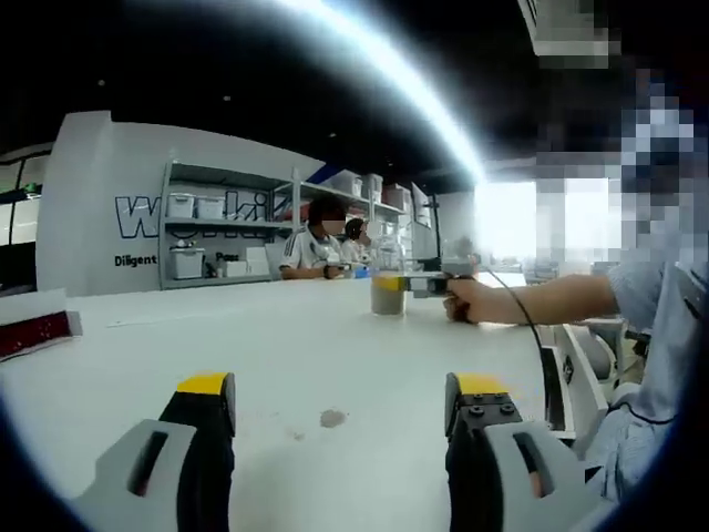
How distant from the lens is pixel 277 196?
2916mm

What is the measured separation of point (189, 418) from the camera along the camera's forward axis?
0.057m

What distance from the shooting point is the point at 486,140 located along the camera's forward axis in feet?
9.966

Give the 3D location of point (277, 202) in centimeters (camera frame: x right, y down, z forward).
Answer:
(-98.7, -90.3, 292.0)

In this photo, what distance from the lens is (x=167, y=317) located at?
16.60 inches

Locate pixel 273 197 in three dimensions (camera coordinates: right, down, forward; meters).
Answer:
(-1.033, -0.950, 2.856)

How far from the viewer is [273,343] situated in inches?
13.15

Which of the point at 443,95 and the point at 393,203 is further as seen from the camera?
the point at 393,203

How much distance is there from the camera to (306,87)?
208.4 cm

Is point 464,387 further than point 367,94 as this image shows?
No

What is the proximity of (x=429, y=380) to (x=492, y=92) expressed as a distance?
3276 millimetres

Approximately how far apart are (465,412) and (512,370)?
7.85 inches

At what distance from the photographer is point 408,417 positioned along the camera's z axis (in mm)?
157

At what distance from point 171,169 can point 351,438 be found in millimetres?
2429

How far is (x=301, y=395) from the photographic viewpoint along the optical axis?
0.194 m

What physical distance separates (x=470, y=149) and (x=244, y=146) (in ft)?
12.081

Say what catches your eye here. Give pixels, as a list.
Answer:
- pale grey curved back wall [100, 200]
